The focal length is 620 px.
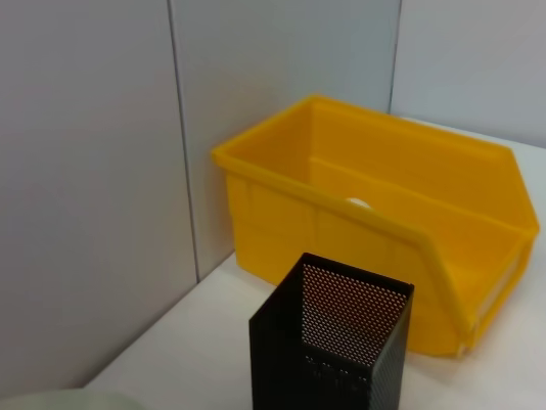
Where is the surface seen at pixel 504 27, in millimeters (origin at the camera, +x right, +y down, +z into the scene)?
(261, -201, 706)

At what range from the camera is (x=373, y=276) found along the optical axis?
1.222ft

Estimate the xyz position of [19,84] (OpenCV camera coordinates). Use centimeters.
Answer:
(-13.2, -6.3, 32.9)

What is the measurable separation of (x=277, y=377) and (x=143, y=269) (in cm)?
16.1

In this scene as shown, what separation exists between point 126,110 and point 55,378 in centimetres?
18.3

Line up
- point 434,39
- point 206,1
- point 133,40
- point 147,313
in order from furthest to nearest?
point 434,39 > point 147,313 > point 206,1 > point 133,40

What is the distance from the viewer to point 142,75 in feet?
1.33

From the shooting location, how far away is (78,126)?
0.37 metres

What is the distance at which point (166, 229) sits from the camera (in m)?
0.47

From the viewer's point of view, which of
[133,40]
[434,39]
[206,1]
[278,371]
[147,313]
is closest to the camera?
[278,371]

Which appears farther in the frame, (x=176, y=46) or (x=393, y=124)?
(x=393, y=124)

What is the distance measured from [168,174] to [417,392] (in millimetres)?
235

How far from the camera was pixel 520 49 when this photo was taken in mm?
710

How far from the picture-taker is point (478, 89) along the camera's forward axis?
0.76 metres

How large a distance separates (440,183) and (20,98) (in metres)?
0.33

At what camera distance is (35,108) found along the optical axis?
13.44 inches

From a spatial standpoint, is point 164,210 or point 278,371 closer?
point 278,371

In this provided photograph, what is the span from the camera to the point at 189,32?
431 mm

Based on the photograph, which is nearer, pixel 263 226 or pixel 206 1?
pixel 206 1

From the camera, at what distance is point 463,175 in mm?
503

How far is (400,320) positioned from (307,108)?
0.876 ft

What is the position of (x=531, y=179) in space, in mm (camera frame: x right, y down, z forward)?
(281, -28, 681)
